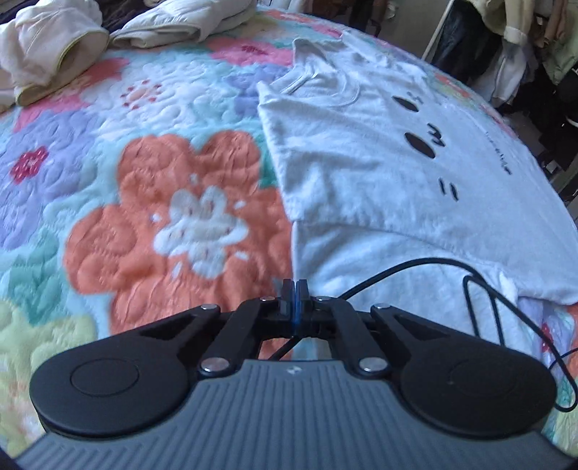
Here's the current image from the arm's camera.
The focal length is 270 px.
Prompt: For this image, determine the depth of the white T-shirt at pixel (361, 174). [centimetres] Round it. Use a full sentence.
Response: The range from the camera to the white T-shirt at pixel (361, 174) is 23 centimetres.

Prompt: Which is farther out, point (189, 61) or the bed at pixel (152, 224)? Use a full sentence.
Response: Of point (189, 61) and the bed at pixel (152, 224), the more distant from the viewpoint is point (189, 61).

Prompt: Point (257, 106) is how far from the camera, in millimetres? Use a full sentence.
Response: The distance from the camera to point (257, 106) is 257 millimetres.

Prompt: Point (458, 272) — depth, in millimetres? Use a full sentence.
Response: Point (458, 272) lies at roughly 199 millimetres from the camera.

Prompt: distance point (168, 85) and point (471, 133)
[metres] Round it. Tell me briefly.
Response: Straight-line distance, point (168, 85) to point (471, 133): 0.53 metres.

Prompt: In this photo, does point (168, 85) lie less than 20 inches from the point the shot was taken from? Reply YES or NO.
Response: YES

